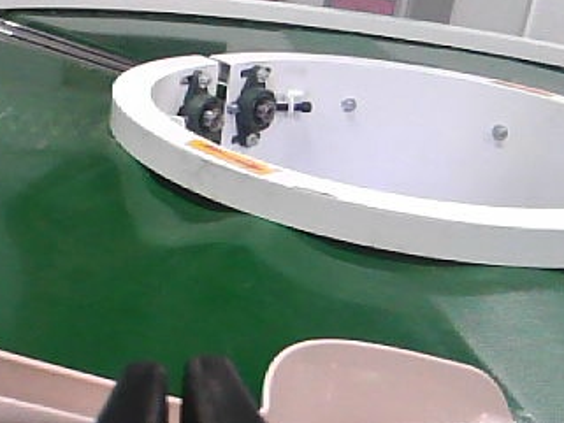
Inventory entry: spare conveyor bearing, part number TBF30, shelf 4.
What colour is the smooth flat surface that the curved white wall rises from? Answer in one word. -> Green
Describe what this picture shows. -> A curved white wall with black bolted fittings on its inner side stands on a shiny green surface, with dark gripper tips and a pale pink rounded object at the bottom edge.
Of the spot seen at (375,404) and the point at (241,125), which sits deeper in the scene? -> point at (241,125)
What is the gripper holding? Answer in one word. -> Nothing
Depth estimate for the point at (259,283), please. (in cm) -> 57.1
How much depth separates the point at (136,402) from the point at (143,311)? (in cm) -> 40.0
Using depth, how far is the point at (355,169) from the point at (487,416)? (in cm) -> 76.4
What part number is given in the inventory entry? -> The part number is TBF30.
